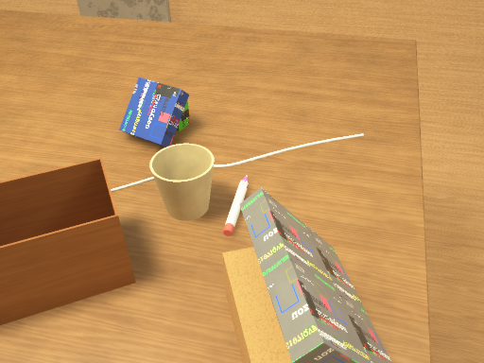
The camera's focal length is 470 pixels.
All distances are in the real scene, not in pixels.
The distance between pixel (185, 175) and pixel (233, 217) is 9.5 cm.
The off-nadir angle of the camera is 51 deg.
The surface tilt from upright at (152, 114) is 45 deg.
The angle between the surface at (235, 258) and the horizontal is 0 deg.
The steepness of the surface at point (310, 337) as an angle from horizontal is 38 deg.
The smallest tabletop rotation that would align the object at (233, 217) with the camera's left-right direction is 78 deg.
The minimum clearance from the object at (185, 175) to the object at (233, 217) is 3.0 cm.
